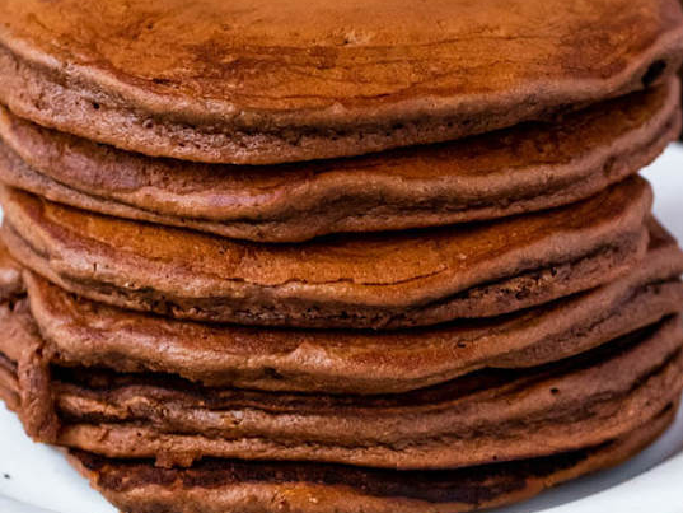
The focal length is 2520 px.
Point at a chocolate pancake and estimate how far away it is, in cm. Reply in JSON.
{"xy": [387, 418], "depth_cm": 35.2}
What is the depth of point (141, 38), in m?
0.358
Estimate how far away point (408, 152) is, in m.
0.351
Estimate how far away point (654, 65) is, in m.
0.372
